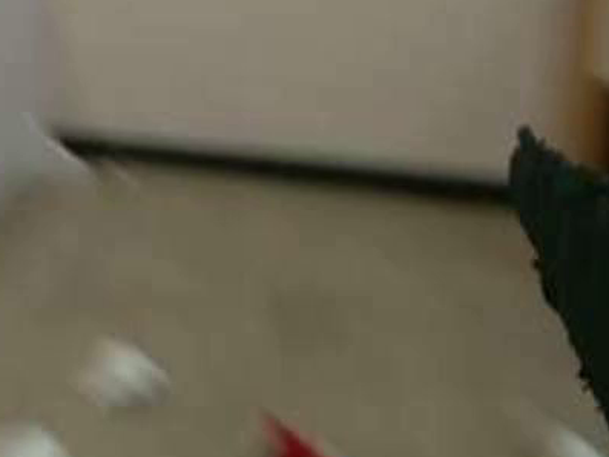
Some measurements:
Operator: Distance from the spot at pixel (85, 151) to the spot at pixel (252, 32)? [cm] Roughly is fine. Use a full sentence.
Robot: As the crow flies, the spot at pixel (252, 32) to the spot at pixel (85, 151) is 47 cm.
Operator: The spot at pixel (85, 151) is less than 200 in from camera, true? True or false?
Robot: True
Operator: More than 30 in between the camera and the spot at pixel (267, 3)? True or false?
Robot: True
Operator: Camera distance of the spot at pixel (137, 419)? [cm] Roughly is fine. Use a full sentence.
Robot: The spot at pixel (137, 419) has a depth from the camera of 100 cm.
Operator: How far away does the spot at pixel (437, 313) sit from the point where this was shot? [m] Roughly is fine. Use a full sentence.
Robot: The z-distance from the camera to the spot at pixel (437, 313) is 1.30 m.
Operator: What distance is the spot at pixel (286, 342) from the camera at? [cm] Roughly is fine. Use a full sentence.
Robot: The spot at pixel (286, 342) is at a depth of 118 cm.
